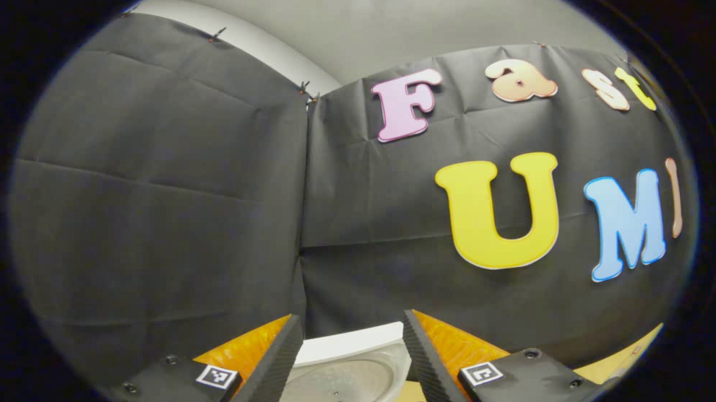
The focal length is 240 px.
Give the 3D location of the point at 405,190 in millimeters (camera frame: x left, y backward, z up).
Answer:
(-149, -708, 37)

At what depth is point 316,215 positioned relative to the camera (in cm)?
87.9

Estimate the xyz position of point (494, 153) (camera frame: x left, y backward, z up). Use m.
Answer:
(-0.398, -0.578, 0.165)

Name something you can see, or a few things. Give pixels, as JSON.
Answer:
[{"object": "grey ceiling", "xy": [394, 16]}]

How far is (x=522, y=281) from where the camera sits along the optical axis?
0.460 metres

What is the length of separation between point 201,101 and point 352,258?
0.812 metres

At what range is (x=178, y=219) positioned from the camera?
48.1 cm

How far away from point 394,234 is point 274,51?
87.78 inches

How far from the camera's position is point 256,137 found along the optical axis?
2.616 feet

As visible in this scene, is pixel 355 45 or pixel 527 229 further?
pixel 355 45

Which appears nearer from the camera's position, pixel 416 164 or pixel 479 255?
pixel 479 255

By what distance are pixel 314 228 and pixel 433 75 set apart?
0.856 m

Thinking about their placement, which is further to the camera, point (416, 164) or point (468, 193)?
point (416, 164)

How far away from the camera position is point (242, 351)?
0.270 ft

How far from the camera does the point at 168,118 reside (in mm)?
469

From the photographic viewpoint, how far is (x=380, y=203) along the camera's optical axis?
74.5 centimetres

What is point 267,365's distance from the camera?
2.92 inches

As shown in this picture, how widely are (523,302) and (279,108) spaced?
123.6cm
